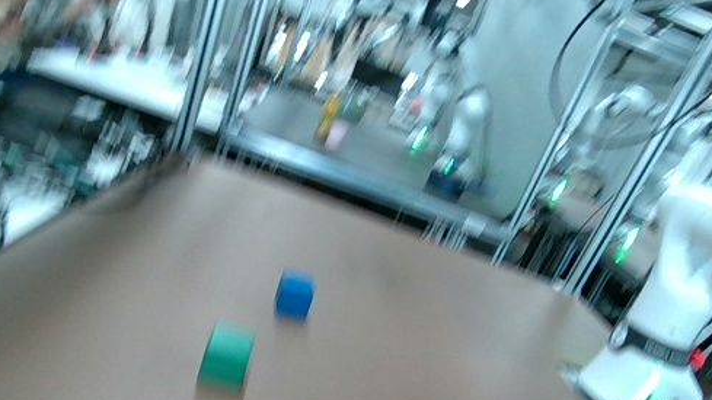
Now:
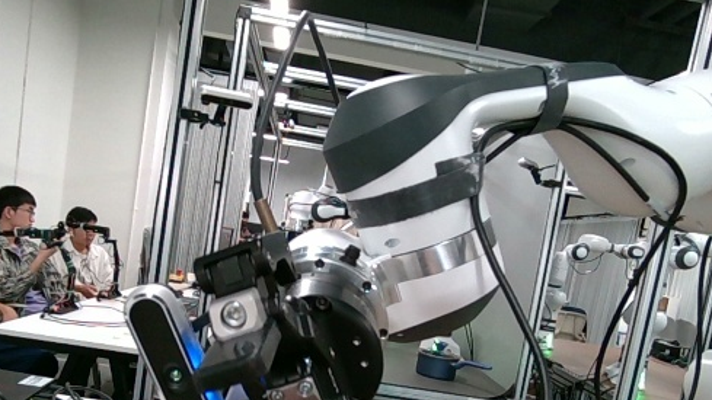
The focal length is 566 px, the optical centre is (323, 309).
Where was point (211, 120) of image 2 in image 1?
out of view
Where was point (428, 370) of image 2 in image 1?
[437, 186]
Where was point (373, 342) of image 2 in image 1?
moved
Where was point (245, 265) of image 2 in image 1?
moved
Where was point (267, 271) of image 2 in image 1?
moved
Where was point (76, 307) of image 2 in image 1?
[106, 63]
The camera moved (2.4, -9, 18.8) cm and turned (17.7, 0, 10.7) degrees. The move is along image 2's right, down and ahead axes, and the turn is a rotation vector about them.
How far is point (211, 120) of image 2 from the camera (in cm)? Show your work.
In image 1: out of view, so can't triangulate
Depth: about 135.0 cm
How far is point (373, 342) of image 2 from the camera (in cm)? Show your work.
In image 1: it moved, so can't triangulate
Depth: about 34.4 cm
